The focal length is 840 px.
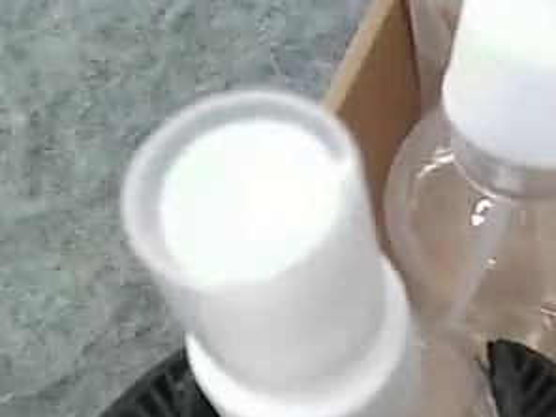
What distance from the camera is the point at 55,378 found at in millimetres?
243

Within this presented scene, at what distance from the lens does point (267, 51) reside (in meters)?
0.28

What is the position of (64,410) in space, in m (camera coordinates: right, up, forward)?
(-0.056, -0.054, 0.238)

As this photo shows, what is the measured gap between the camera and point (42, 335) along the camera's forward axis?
24.9cm

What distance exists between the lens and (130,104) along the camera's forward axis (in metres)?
0.28

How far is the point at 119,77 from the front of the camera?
284mm

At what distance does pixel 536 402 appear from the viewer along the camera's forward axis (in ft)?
0.37

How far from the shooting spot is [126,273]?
0.824 feet

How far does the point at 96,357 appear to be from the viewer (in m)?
0.24

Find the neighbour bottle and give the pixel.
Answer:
[526,162]
